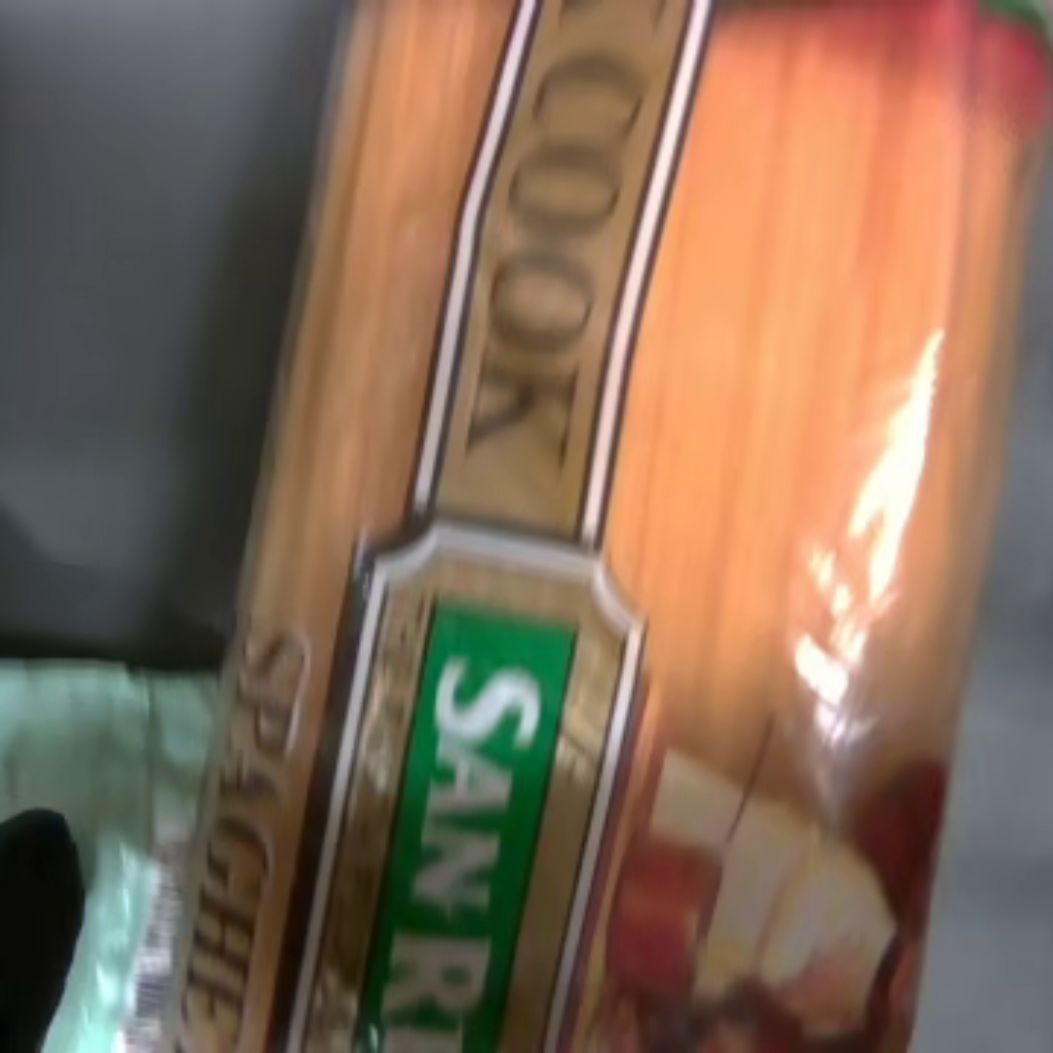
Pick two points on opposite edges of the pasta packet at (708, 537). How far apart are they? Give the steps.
Physical size ≈ 6.5 cm
Edge pixels: (272, 456), (974, 587)
Size in pixels = √((974 - 272)² + (587 - 456)²) = 714 px
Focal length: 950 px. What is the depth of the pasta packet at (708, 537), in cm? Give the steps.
Depth = focal length · physical size / size in pixels = 950 · 6.5 / 714 = 8.6 cm
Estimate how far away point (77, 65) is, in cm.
10.5
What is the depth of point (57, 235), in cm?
10.6
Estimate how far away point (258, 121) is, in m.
0.109
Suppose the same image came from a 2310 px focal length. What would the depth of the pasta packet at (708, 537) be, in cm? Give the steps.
Depth = focal length · physical size / size in pixels = 2310 · 6.5 / 714 = 21.0 cm
